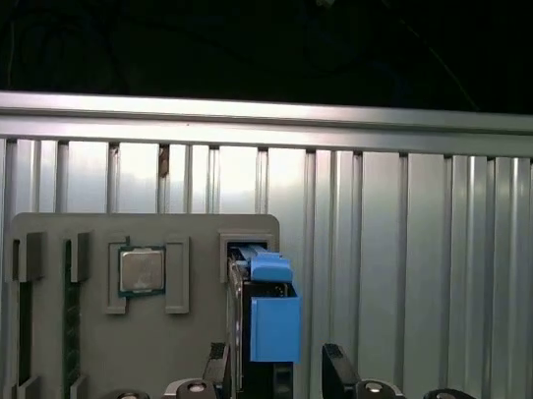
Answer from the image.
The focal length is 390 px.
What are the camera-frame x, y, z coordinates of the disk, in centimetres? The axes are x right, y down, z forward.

(0.6, 4.3, 15.7)

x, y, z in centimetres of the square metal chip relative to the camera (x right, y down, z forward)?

(-8.8, 4.6, 29.5)

